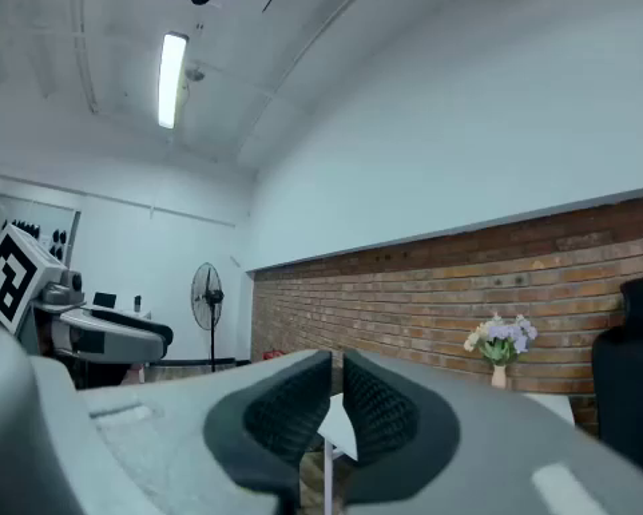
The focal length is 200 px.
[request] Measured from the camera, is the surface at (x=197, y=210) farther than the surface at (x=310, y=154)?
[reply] Yes
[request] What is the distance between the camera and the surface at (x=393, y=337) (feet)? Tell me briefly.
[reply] Roughly 3.4 feet.
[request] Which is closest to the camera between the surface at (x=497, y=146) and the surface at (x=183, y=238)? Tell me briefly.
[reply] The surface at (x=497, y=146) is closest.
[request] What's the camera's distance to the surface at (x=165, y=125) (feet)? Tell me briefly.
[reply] Maybe 5.9 feet.
